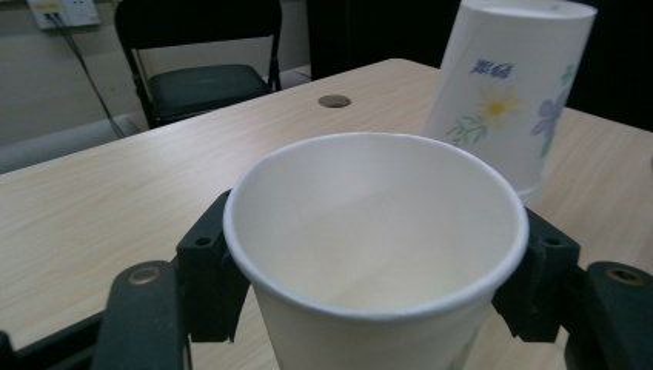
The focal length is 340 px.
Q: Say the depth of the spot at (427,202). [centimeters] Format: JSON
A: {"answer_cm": 9.7}
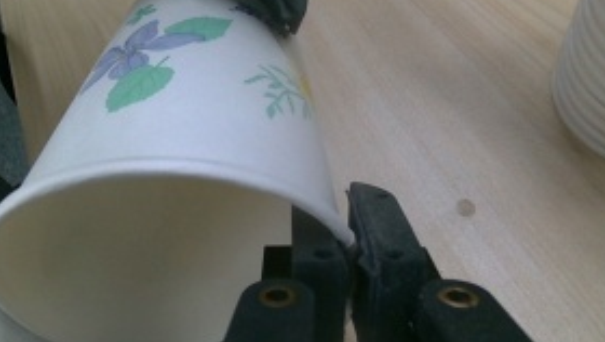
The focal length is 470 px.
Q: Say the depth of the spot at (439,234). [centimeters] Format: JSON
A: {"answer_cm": 16.0}
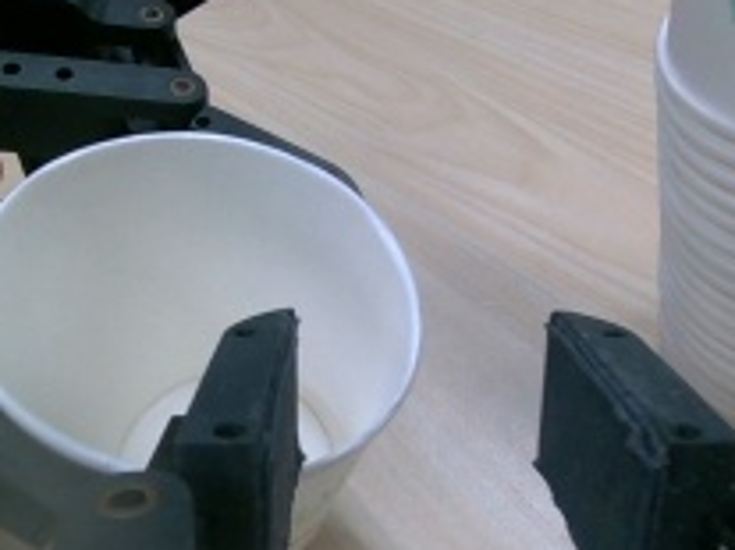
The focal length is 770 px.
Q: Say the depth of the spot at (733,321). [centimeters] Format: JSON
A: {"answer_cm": 16.0}
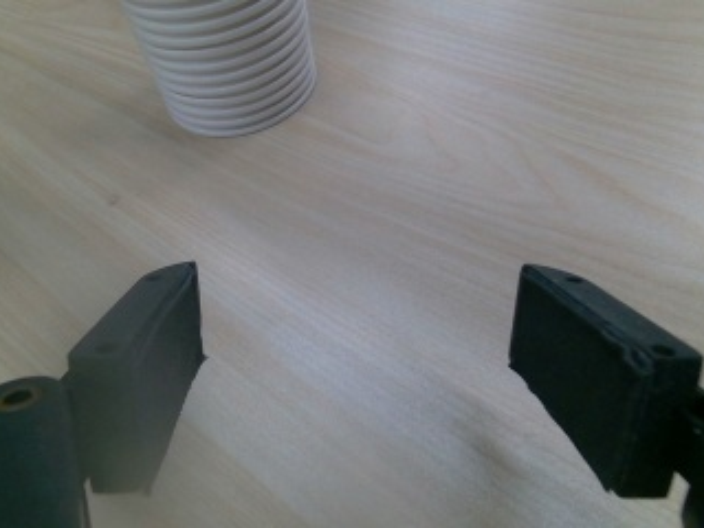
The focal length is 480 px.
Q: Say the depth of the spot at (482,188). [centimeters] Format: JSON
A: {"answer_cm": 17.6}
